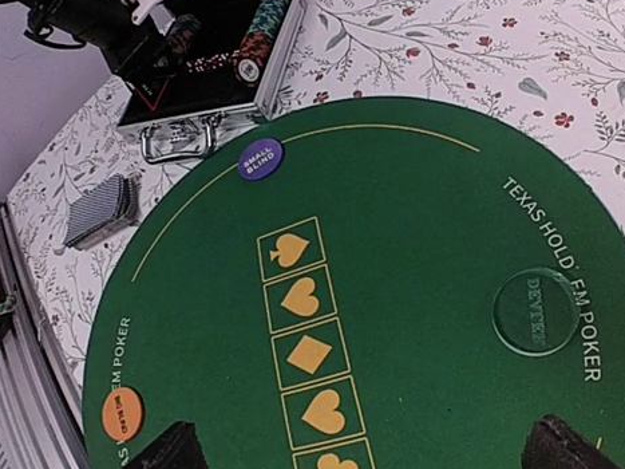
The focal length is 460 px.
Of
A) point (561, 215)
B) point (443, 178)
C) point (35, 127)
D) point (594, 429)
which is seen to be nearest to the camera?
point (594, 429)

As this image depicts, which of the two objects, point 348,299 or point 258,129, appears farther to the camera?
point 258,129

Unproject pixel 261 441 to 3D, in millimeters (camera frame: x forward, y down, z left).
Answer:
(307, 149, 39)

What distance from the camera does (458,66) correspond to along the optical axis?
1.310 feet

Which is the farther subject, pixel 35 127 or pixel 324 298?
pixel 35 127

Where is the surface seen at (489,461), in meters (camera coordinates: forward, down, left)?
(0.245, 0.143, -0.106)

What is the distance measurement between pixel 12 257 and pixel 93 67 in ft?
1.139

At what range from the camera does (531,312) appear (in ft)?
0.892

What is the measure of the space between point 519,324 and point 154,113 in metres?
0.446

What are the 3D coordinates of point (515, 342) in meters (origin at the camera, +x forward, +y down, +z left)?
(0.269, 0.071, -0.130)

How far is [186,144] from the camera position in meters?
0.491

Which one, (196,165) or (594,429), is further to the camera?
(196,165)

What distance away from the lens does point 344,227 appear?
0.362 m

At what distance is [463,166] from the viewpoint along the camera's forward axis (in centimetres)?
34.6

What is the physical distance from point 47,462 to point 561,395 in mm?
460

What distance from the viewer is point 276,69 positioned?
1.539ft

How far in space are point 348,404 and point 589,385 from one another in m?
0.161

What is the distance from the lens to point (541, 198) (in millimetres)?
308

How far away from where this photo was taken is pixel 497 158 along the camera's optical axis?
0.337 metres

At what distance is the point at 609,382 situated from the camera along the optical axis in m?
0.235

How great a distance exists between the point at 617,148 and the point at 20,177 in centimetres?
85.8

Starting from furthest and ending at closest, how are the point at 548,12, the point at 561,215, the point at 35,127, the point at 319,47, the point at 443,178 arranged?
the point at 35,127
the point at 319,47
the point at 548,12
the point at 443,178
the point at 561,215

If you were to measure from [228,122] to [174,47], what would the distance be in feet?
0.552
